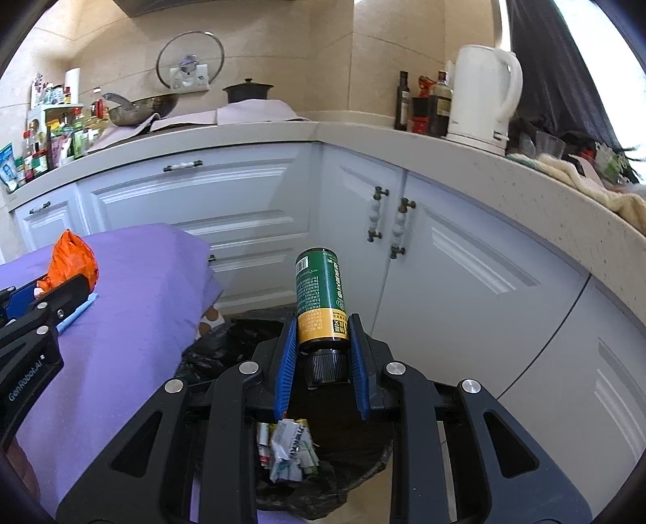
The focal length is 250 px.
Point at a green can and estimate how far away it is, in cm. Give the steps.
Location: (319, 292)
Opposite edges: (297, 301), (343, 297)
Size in the image = √((343 - 297)² + (301 - 297)²) = 46 px
Actual size ≈ 2.2 cm
Depth = focal length × actual size / size in the image = 250 × 2.2 / 46 = 12.0 cm
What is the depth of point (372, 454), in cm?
19.8
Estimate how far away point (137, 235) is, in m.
0.371
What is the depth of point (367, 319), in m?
0.637
